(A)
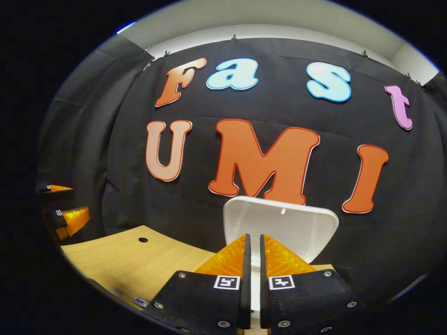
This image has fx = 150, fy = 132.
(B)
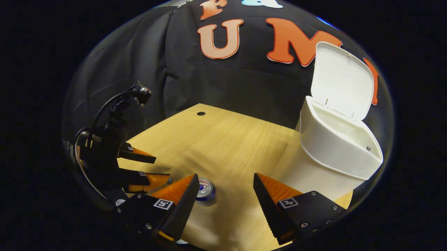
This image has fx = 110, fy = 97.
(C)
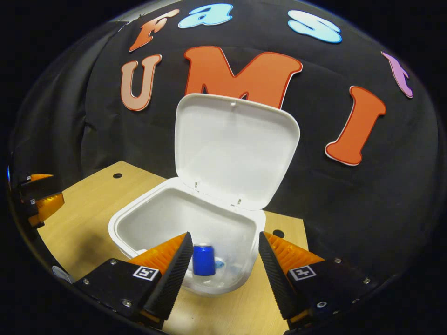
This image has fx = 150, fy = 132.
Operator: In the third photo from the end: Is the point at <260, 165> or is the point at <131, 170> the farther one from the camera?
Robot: The point at <131, 170>.
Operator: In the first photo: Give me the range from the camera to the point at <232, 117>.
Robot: Approximately 54.1 centimetres.
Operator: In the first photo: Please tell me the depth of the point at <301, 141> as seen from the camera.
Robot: Approximately 43.5 centimetres.
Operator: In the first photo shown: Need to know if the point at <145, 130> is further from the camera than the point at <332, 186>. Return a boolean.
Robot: True
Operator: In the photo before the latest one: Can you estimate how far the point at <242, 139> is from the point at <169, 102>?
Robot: Somewhere around 65.9 centimetres.
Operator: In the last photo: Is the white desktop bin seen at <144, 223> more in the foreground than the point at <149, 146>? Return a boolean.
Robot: True
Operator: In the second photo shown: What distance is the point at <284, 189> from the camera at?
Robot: It's roughly 9.0 centimetres from the lens.
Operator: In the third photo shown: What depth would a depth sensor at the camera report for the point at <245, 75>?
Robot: It's 33.0 centimetres away.
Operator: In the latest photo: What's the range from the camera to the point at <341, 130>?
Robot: Maybe 33.1 centimetres.
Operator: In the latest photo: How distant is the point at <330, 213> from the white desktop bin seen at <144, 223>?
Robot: Around 67.6 centimetres, point to point.
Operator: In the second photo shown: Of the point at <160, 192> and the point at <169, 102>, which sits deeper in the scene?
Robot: The point at <169, 102> sits farther back.
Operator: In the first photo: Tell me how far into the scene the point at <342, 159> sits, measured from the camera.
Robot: It's 38.4 centimetres away.
